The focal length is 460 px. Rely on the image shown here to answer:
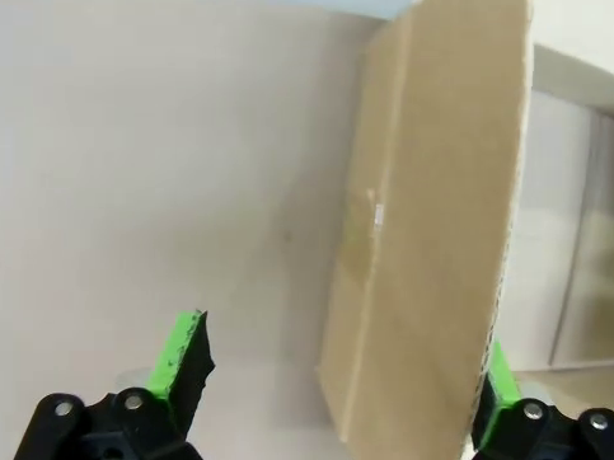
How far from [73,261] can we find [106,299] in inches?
1.49

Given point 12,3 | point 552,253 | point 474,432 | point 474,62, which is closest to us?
point 474,432

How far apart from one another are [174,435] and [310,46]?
0.290 m

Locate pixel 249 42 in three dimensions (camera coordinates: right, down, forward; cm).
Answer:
(-4.1, -13.4, 31.1)

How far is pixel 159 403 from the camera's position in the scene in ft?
0.330

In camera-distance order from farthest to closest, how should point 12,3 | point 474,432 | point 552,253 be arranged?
point 552,253, point 12,3, point 474,432

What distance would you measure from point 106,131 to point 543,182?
34.8 cm

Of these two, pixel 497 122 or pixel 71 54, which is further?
pixel 71 54

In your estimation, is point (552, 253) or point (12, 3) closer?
point (12, 3)

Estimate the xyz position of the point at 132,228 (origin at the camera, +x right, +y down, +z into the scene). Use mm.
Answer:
(-125, -1, 317)

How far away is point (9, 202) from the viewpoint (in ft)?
0.986

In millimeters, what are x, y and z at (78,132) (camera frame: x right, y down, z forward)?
(-166, -70, 303)

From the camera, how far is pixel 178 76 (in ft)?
1.009

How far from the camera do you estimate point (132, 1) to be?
29.4 centimetres

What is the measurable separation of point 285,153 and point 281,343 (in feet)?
0.468

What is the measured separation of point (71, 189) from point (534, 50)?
0.332m

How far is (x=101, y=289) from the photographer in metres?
0.319

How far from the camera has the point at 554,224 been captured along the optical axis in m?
0.361

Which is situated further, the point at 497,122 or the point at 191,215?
the point at 191,215

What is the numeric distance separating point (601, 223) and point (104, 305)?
0.431 meters

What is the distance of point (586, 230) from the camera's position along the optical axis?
367 millimetres

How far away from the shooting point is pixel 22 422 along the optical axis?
1.057ft

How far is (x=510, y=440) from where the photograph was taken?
0.090 m
